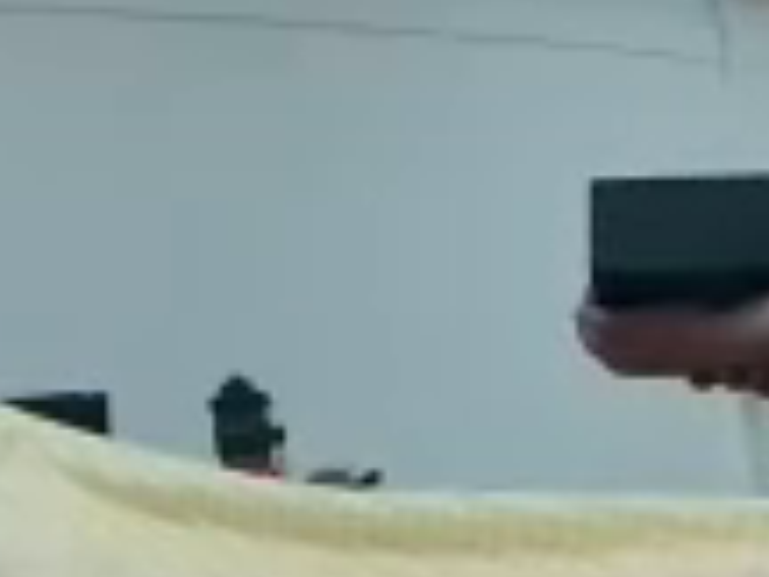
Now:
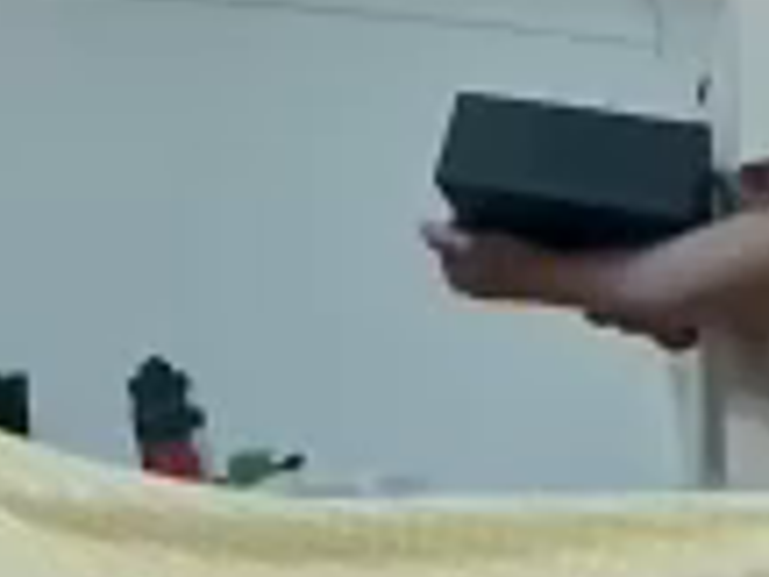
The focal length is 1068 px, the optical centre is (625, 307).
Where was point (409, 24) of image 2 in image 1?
[483, 45]
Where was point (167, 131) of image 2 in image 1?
[242, 154]
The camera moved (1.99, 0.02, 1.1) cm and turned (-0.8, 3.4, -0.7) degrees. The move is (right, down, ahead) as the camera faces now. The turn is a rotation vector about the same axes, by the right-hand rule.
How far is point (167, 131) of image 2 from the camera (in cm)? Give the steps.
In image 1: (242, 154)
Lens distortion: too large to triangulate
Estimated depth ≈ 234.0 cm
